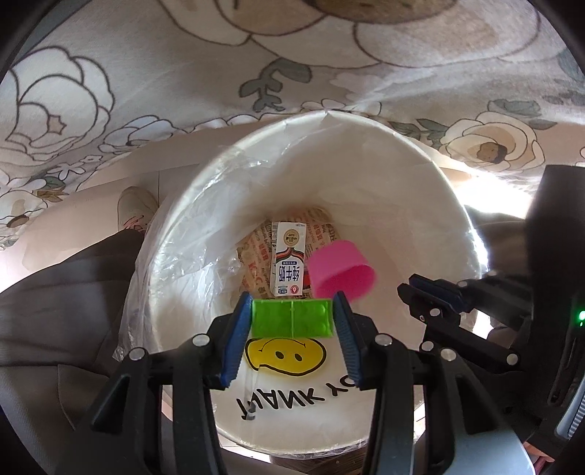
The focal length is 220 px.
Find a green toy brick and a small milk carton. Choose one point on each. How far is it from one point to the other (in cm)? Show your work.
Green toy brick: at (307, 317), depth ≈ 10.8 cm
Small milk carton: at (287, 236), depth ≈ 34.4 cm
Gap across the image ≈ 5.0 cm
Depth gap = 34.4 - 10.8 = 23.6 cm
Total distance = √(gap across the image² + depth gap²) = √(5.0² + 23.6²) = 24.1 cm
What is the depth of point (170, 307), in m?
0.113
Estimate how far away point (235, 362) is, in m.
0.077
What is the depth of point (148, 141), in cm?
9.0
